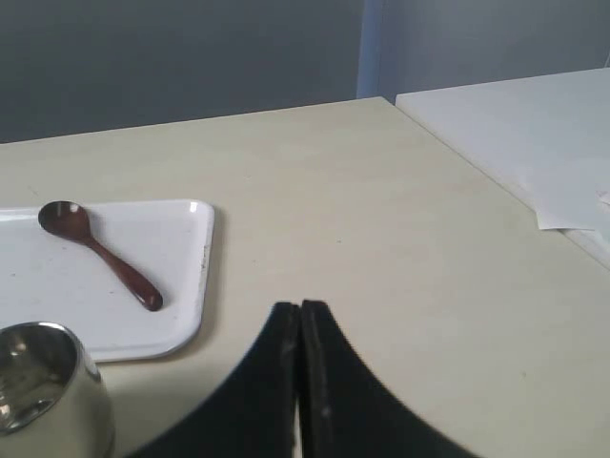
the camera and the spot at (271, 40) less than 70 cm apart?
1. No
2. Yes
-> 1
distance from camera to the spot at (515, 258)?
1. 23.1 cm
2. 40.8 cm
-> 2
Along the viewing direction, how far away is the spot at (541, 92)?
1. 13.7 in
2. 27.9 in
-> 2
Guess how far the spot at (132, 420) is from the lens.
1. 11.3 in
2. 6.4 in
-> 1
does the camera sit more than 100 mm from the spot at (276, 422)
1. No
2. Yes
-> 1
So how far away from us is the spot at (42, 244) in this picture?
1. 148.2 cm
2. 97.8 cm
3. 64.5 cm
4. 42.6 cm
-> 4
